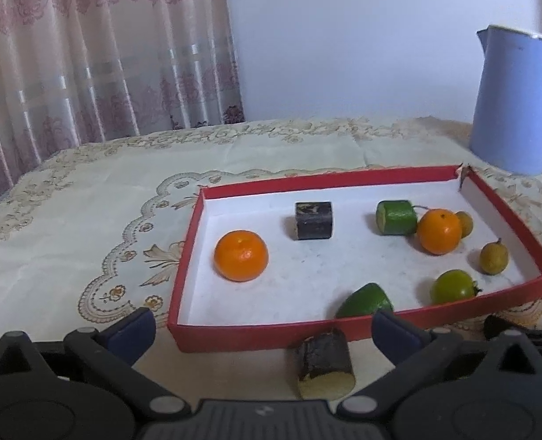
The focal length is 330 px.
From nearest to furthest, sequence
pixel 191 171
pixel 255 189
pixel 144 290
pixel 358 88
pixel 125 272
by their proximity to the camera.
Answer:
1. pixel 144 290
2. pixel 125 272
3. pixel 255 189
4. pixel 191 171
5. pixel 358 88

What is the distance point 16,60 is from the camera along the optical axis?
59.4 centimetres

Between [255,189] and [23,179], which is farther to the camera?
[23,179]

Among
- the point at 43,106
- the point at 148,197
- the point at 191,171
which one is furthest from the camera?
the point at 43,106

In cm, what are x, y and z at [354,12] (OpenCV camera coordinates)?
(29.1, -72.0, 95.3)

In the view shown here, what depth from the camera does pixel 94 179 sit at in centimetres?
49.4

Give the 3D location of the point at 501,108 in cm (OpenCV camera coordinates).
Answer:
(34.9, -17.2, 38.9)

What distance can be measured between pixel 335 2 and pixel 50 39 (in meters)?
0.912

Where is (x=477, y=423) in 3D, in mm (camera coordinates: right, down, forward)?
(40, 39, 45)

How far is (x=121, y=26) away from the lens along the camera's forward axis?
0.787 m

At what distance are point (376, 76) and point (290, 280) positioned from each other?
1033 millimetres

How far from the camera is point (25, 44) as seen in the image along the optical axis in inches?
23.32

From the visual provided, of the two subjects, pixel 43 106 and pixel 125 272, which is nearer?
pixel 125 272

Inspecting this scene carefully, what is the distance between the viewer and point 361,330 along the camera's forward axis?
20.1cm

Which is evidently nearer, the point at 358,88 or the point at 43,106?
the point at 43,106

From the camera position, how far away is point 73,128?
77.6 cm

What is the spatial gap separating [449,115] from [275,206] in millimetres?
1009

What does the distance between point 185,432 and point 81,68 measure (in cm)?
101.5

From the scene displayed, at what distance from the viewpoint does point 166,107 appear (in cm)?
105.0

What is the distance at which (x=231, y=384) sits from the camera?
0.193m

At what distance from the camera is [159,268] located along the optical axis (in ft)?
0.965

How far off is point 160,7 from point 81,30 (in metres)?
0.299

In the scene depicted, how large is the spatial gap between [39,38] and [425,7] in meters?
1.169
